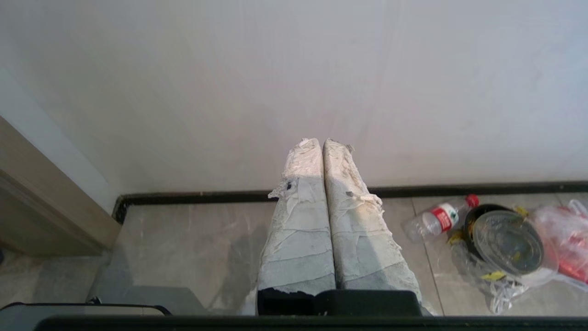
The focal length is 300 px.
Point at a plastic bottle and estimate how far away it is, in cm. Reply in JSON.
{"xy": [439, 219], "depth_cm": 72.4}
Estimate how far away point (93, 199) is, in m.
0.718
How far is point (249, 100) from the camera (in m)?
0.568
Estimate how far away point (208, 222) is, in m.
0.805
